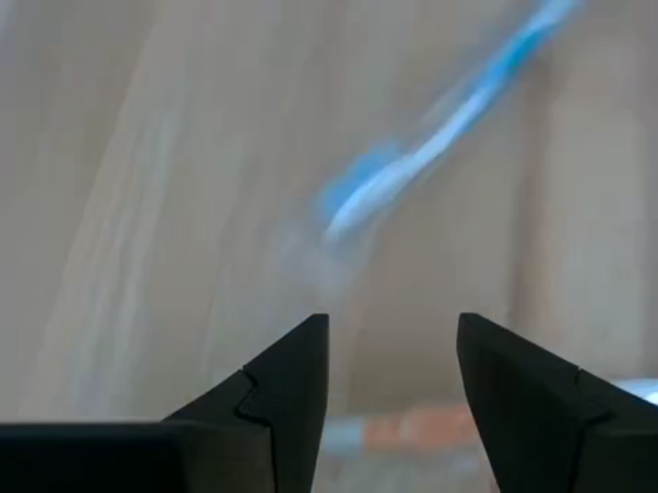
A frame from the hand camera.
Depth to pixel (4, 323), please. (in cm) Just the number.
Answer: 13.7
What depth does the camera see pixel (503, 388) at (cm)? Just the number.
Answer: 7.9
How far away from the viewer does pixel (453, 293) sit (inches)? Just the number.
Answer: 5.7
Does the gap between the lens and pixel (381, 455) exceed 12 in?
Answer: No.
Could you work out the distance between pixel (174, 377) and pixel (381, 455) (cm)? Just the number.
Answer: 6.5
